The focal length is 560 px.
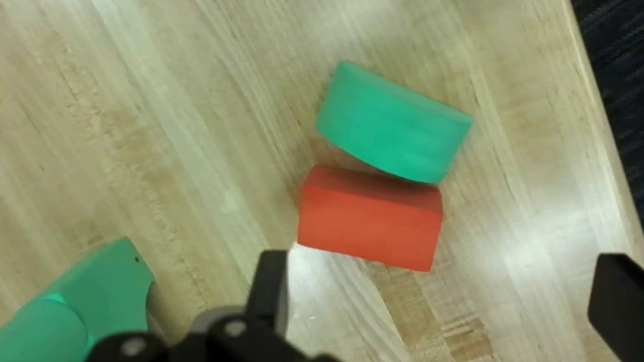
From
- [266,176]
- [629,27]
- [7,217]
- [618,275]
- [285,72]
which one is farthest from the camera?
[629,27]

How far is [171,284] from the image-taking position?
1.253ft

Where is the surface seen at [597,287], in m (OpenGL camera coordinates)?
(0.078, -0.030, -0.154)

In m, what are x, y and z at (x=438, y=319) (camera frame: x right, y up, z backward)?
(0.076, -0.090, -0.356)

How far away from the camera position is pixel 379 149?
28.4 centimetres

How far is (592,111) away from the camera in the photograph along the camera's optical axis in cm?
29.7

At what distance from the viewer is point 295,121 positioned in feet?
1.077

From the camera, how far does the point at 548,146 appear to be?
12.11 inches

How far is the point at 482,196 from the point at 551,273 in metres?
0.066

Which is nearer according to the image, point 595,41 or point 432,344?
point 432,344

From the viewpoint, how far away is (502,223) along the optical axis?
0.327 metres

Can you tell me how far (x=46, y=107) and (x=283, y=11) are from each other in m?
0.162

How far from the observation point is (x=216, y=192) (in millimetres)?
353

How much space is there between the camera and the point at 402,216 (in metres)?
0.296

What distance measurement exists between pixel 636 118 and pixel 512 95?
1160 millimetres

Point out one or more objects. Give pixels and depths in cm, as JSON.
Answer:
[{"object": "wooden table", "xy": [192, 125], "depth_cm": 34.0}]

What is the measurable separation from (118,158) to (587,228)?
0.942ft

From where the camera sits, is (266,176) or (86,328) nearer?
(86,328)
